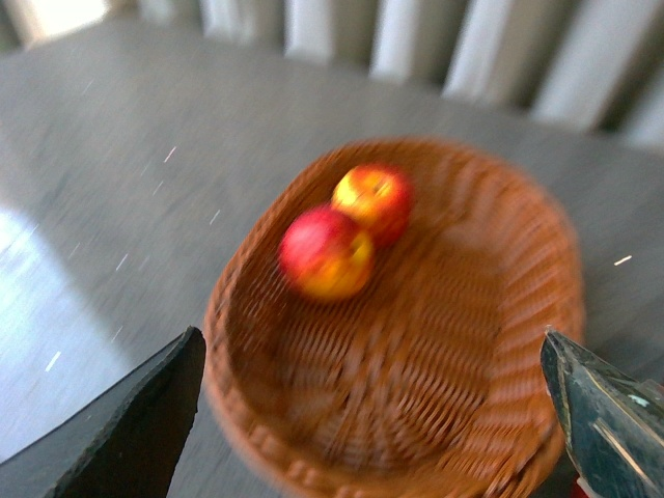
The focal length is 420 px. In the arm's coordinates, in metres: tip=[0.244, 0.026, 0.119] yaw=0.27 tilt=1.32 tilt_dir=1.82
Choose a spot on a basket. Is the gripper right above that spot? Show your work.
Basket: at (402, 389)
Spot straight below the gripper: below the picture
Error right in the picture: about 0.060 m
Error up in the picture: about 0.082 m
Picture right, in the arm's axes = (cos(yaw), sin(yaw)) = (cos(0.27), sin(0.27)) = (0.964, 0.267)
Picture up, in the arm's axes = (-sin(yaw), cos(yaw)) = (-0.267, 0.964)
Move = error right * picture right + error up * picture up = 0.060 * (0.964, 0.267) + 0.082 * (-0.267, 0.964) = (0.036, 0.095) m
Goal = tip + move = (0.244, 0.026) + (0.036, 0.095) = (0.280, 0.121) m
Length of the move = sqrt(0.036^2 + 0.095^2) = 0.102 m
Lined up (within 0.02 m)? 0.102 >= 0.02, so no
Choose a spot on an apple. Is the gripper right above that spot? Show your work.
Apple: at (326, 249)
Spot straight below the gripper: below the picture
Error right in the picture: about -0.001 m
Error up in the picture: about 0.148 m
Picture right, in the arm's axes = (cos(yaw), sin(yaw)) = (cos(0.27), sin(0.27)) = (0.964, 0.267)
Picture up, in the arm's axes = (-sin(yaw), cos(yaw)) = (-0.267, 0.964)
Move = error right * picture right + error up * picture up = -0.001 * (0.964, 0.267) + 0.148 * (-0.267, 0.964) = (-0.040, 0.142) m
Goal = tip + move = (0.244, 0.026) + (-0.040, 0.142) = (0.204, 0.168) m
Length of the move = sqrt((-0.040)^2 + 0.142^2) = 0.148 m
Lined up (within 0.02 m)? 0.148 >= 0.02, so no
